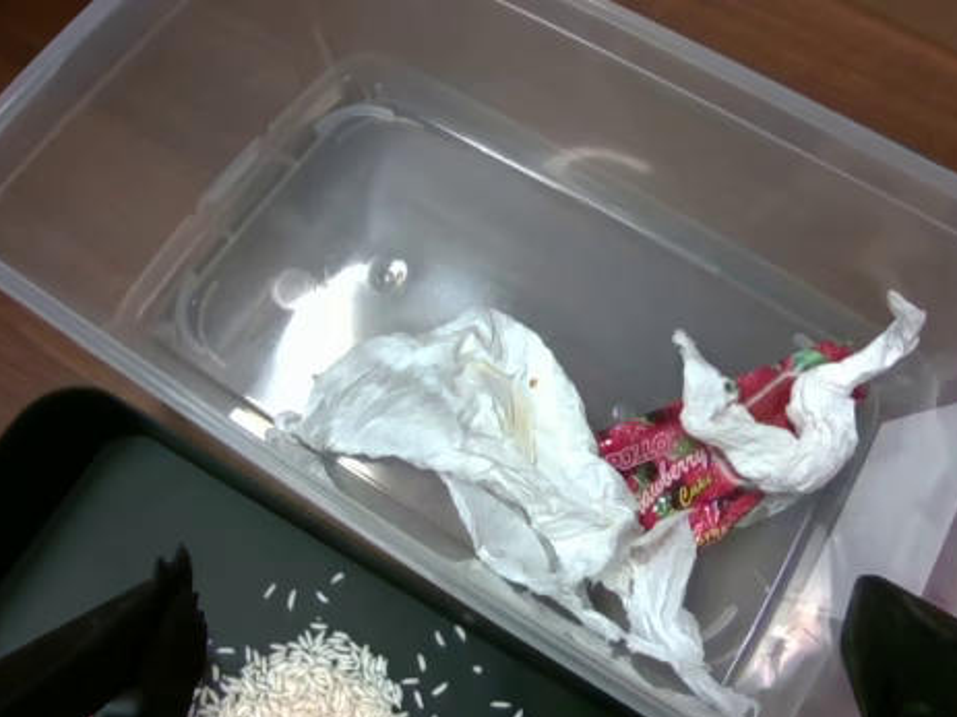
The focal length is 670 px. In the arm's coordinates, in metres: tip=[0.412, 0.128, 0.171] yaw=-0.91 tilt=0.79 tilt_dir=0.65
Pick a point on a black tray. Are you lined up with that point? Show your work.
Black tray: at (94, 488)
Where the gripper would land, going straight down: (514, 607)
Error right in the image ≈ -0.174 m
Error up in the image ≈ 0.043 m
Image right, in the arm's axes = (cos(yaw), sin(yaw)) = (cos(-0.91), sin(-0.91)) = (0.614, -0.790)
Image up, in the arm's axes = (-sin(yaw), cos(yaw)) = (0.790, 0.614)
Move = error right × image right + error up × image up = -0.174 × (0.614, -0.790) + 0.043 × (0.790, 0.614) = (-0.073, 0.164) m
Target = tip + move = (0.412, 0.128) + (-0.073, 0.164) = (0.339, 0.292) m
Length of the move = √((-0.073)² + 0.164²) = 0.180 m
Lined up (within 0.02 m)? 0.180 ≥ 0.02, so no
